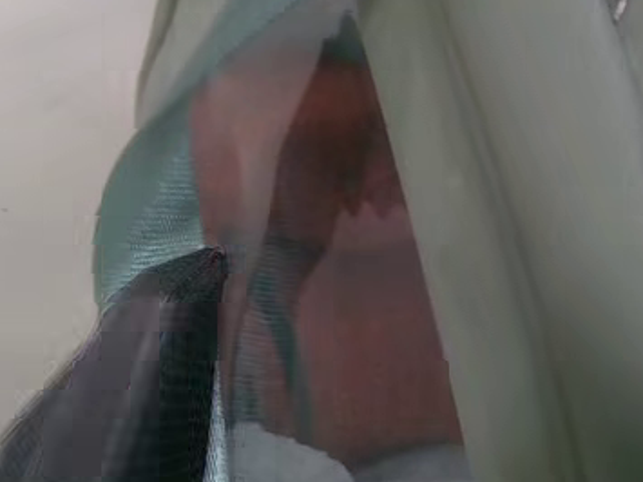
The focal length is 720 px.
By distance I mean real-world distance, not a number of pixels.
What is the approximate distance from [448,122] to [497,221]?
0.038ft

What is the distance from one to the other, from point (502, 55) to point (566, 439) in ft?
0.120

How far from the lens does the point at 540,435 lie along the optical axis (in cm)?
6.6

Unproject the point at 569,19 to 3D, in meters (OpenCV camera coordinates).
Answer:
(0.025, -0.022, 0.070)

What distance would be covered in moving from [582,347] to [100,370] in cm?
4.5

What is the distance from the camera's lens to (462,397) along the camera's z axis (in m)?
0.074

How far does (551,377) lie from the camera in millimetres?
65

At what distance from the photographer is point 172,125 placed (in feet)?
0.353

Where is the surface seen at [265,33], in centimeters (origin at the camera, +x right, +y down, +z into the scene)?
(-0.7, -2.7, 9.2)

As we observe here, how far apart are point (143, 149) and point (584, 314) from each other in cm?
7.3

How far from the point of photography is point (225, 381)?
97 millimetres

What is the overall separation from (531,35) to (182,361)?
4.8 cm

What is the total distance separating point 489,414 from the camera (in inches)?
2.76

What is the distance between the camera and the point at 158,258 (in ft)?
0.347

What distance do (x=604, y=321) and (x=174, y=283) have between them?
1.83 inches

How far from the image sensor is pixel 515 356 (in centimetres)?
6.7

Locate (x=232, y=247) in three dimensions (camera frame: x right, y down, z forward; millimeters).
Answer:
(-14, 1, 113)

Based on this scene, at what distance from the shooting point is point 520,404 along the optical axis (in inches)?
2.65
